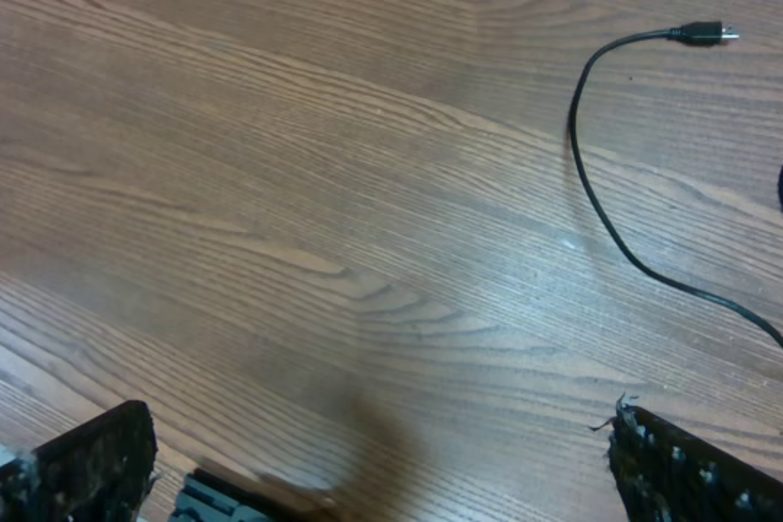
Please state the horizontal and vertical adjustment that aligns the gripper's axis with the black plug.
A: 254 mm right / 72 mm up B: 254 mm left / 72 mm up C: 254 mm right / 72 mm down D: 254 mm left / 72 mm down
Answer:
A
What advance is still needed to bring the fingertips level with the black plug?
A: 81 mm B: 168 mm C: 349 mm D: 39 mm
Answer:
C
